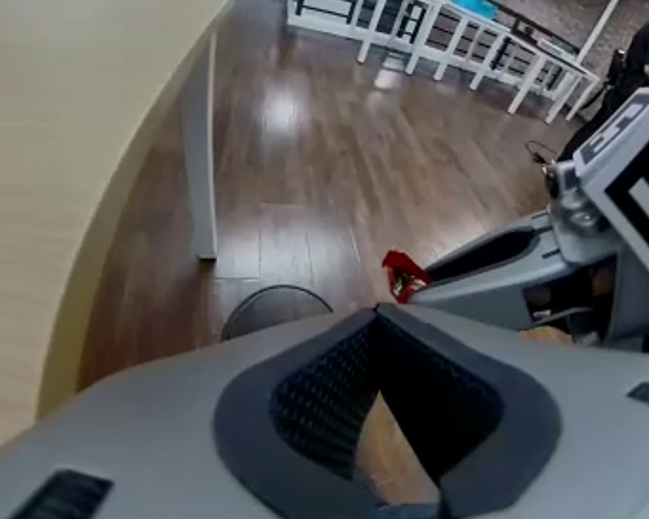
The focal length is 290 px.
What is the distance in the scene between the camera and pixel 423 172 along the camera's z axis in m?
1.407

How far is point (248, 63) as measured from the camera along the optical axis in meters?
1.649

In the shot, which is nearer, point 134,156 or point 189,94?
point 134,156

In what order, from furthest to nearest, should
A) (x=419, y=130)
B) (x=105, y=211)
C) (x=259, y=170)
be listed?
1. (x=419, y=130)
2. (x=259, y=170)
3. (x=105, y=211)

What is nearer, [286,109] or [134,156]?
[134,156]

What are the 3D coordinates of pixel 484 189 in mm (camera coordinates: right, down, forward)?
(917, -366, 1448)

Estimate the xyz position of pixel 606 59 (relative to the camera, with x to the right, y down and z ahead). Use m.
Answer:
(4.322, -2.739, 2.338)

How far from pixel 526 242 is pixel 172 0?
44.4 centimetres

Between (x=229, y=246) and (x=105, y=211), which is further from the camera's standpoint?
(x=229, y=246)

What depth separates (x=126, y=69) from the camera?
14.6cm

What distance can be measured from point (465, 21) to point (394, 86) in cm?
113.2

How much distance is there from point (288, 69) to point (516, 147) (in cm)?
194.3

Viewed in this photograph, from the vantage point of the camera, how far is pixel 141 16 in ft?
0.642

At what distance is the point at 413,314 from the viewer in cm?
10.5

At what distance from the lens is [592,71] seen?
8.525 ft

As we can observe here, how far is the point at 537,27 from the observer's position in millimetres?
2236

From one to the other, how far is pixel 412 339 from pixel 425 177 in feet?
4.762

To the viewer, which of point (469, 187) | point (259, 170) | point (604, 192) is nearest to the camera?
point (604, 192)

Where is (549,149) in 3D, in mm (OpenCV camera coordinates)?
(2107, -916, 2038)

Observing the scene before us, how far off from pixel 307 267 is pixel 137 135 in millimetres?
857

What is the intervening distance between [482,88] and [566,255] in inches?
140.44

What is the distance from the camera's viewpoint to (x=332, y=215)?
3.668 ft

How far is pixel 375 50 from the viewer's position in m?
2.410
